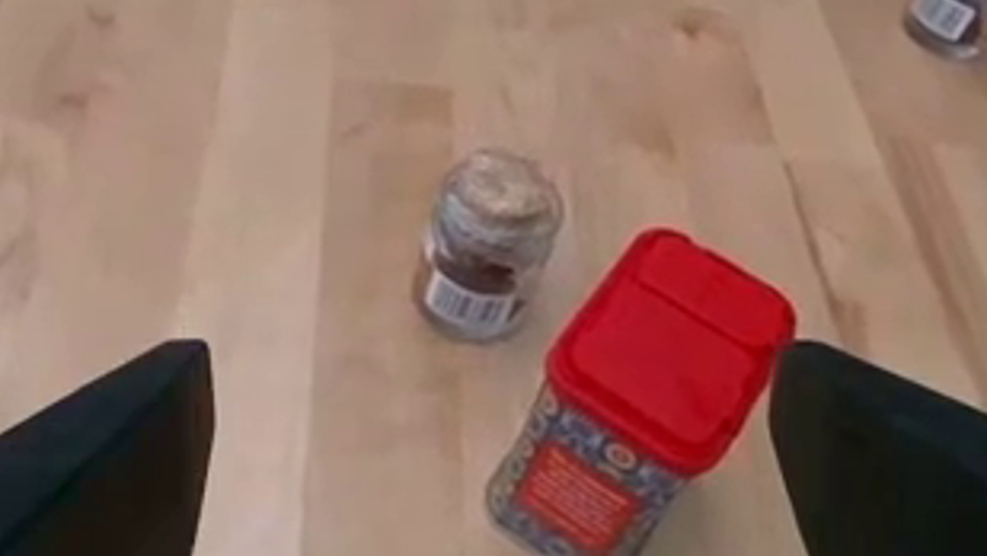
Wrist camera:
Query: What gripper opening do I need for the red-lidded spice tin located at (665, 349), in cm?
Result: 4.5
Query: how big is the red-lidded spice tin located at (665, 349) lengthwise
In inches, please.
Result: 3.9
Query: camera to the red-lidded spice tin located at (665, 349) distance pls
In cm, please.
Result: 25.5
